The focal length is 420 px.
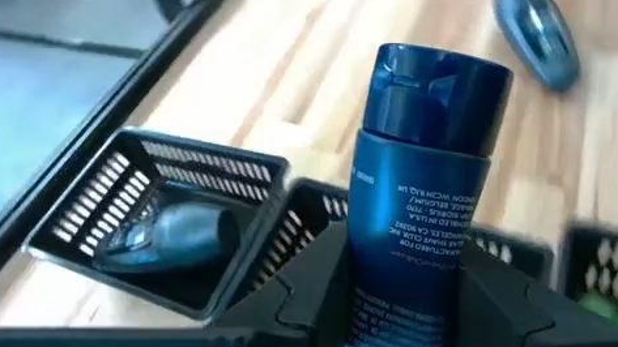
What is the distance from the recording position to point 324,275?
76mm

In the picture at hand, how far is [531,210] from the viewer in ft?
0.903

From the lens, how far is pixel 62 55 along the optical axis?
260.0 cm

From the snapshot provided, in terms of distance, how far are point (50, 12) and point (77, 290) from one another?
3257 millimetres

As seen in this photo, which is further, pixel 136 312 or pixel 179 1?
pixel 179 1

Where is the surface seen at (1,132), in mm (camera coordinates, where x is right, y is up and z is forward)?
(-1531, 205, 2266)

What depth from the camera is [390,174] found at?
0.262ft

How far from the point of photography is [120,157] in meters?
0.351

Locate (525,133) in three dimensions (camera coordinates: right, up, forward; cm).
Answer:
(16.9, 3.1, 31.5)

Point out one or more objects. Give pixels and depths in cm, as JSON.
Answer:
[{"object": "blue tube", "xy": [417, 205], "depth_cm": 7.9}]

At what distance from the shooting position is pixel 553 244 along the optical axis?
25.7 cm

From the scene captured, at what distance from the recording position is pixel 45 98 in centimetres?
235.8

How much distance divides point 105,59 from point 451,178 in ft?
8.861

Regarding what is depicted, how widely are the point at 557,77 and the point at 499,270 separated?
1.009 ft

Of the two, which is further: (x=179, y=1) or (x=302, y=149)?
(x=179, y=1)

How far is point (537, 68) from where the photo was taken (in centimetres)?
32.8

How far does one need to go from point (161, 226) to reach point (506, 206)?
235 millimetres
